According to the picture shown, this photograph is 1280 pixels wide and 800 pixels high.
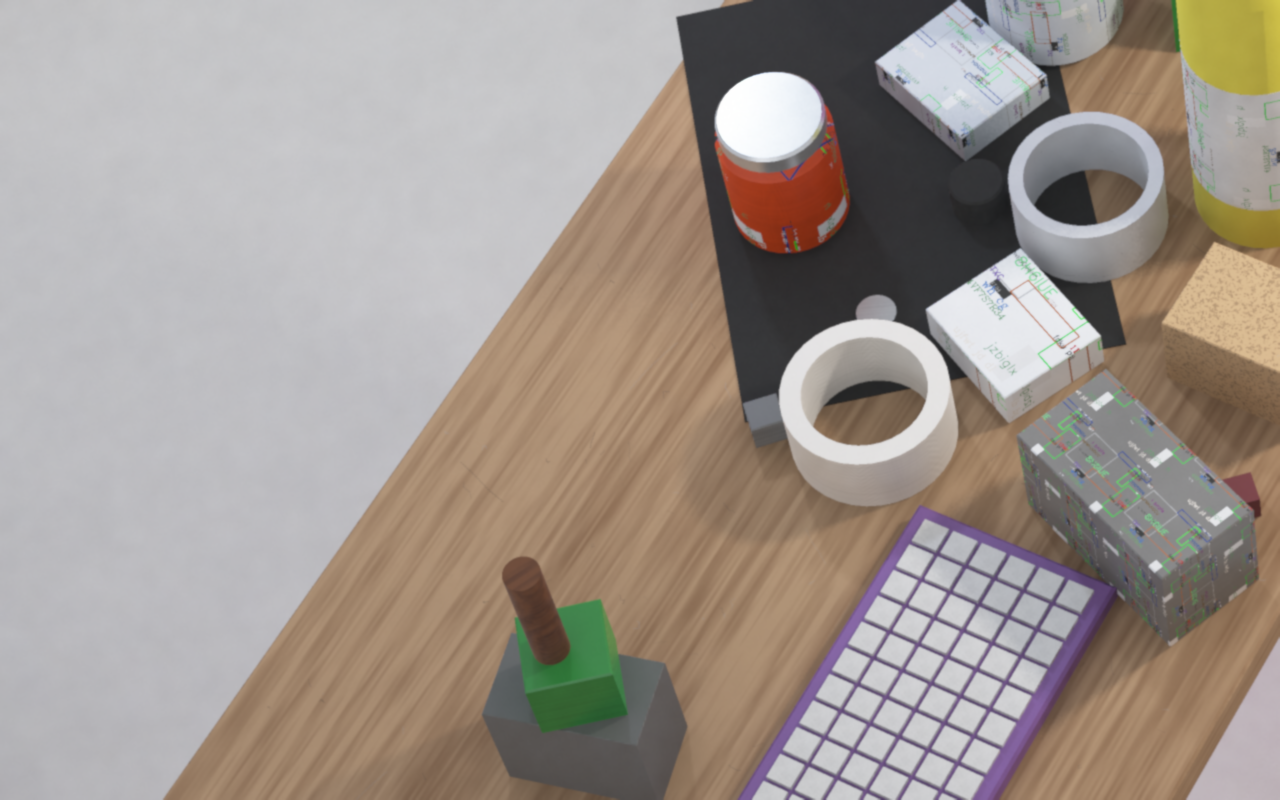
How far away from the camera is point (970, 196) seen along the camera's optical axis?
233.9cm

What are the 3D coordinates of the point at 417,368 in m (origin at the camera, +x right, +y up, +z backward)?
(-0.206, 0.029, -3.519)

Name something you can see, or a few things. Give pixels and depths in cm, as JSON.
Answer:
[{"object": "jar", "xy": [781, 163], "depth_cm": 228.9}, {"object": "box", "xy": [1015, 335], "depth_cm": 227.3}]

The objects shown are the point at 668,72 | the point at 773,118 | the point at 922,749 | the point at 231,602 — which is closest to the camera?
the point at 922,749

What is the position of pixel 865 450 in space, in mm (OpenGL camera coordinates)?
(132, -30, -2226)

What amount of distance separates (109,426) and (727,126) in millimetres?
1369

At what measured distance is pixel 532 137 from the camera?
3.640m

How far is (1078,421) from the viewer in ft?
7.137

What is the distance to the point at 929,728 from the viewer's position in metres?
2.157

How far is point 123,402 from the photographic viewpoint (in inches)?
140.04

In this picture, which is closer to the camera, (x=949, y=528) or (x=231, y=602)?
(x=949, y=528)

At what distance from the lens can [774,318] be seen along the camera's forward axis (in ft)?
7.694

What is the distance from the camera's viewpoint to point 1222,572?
215.3 centimetres

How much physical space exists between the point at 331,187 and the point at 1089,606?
5.248 ft

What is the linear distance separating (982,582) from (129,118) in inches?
68.21

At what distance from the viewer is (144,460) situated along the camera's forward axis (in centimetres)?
351.7

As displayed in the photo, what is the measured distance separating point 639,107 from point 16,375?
64.3cm

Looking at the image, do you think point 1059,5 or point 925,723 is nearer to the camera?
point 925,723
